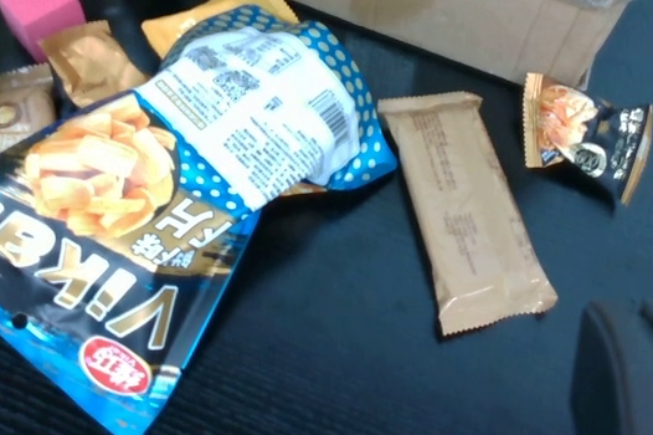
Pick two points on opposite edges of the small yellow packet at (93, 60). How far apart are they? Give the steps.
True size ≈ 4.1 cm
Edge pixels: (60, 80), (120, 46)
Apparent size = √((120 - 60)² + (80 - 46)²) = 69 px
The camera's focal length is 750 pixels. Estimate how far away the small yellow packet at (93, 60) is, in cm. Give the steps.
Depth = focal length · true size / apparent size = 750 · 4.1 / 69 = 44.6 cm
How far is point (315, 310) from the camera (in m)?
0.392
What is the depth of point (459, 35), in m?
0.469
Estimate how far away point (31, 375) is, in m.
0.365
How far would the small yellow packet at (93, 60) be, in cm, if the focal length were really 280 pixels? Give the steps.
Depth = focal length · true size / apparent size = 280 · 4.1 / 69 = 16.6 cm
